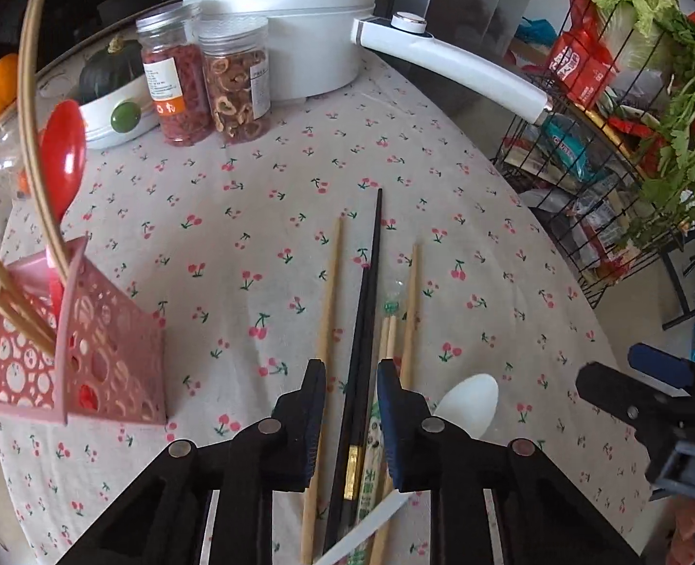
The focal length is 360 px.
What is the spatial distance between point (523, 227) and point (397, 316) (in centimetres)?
16.9

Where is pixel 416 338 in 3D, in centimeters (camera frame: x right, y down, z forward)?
(4.6, 3.7, 19.5)

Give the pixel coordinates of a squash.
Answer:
(108,73)

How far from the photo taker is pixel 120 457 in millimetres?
130

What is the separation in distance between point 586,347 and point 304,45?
15.20 inches

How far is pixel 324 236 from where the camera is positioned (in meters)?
0.223

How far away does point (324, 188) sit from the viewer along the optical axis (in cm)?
24.4

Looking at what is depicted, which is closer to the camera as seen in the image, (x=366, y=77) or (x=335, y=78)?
(x=335, y=78)

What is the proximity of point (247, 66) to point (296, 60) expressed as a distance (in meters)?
0.068

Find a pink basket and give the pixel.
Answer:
(70, 358)

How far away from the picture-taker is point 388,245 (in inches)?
8.90

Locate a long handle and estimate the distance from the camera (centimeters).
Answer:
(453, 64), 21.9 centimeters

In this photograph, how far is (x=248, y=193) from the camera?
232 millimetres

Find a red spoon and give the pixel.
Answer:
(63, 153)

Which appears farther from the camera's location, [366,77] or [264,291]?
[366,77]

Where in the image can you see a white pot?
(293, 37)

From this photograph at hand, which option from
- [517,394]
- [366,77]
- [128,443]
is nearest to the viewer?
[128,443]

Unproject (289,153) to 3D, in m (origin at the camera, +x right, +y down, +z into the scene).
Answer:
(-0.054, -0.120, 0.258)

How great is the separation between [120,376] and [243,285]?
0.345 ft

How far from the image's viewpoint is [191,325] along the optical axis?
180 mm

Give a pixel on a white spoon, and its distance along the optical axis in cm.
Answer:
(464, 404), 16.5 cm

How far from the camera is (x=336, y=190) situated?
245 mm

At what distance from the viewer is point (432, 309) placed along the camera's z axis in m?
0.206
